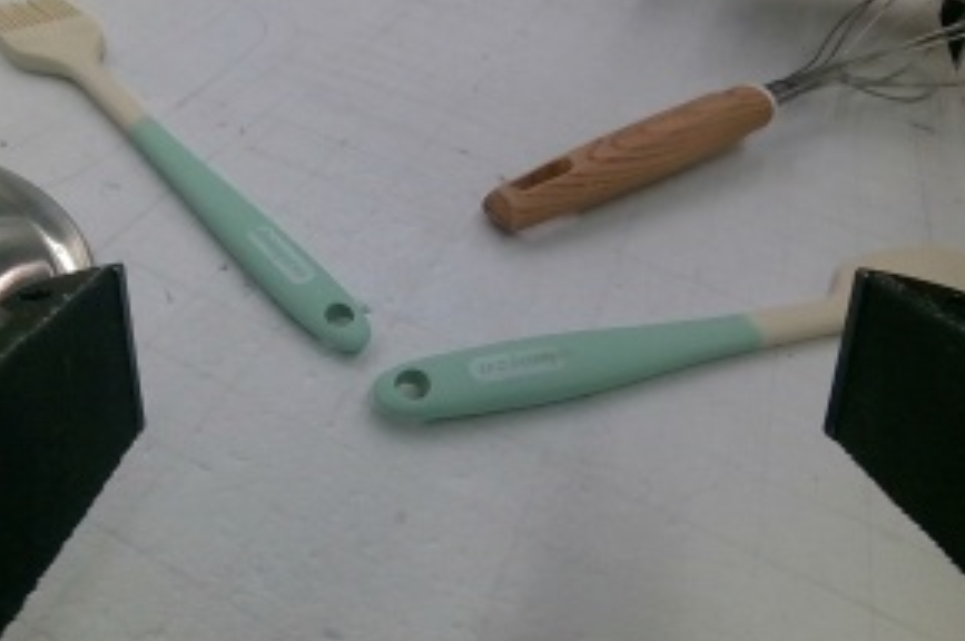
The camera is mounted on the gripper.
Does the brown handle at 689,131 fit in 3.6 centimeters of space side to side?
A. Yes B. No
A. Yes

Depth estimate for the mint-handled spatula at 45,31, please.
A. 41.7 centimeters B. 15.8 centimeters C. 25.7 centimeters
C. 25.7 centimeters

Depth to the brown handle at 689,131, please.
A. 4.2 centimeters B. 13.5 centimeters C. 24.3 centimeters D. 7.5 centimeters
C. 24.3 centimeters

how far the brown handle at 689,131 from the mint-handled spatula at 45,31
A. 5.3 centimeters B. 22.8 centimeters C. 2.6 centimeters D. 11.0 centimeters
B. 22.8 centimeters

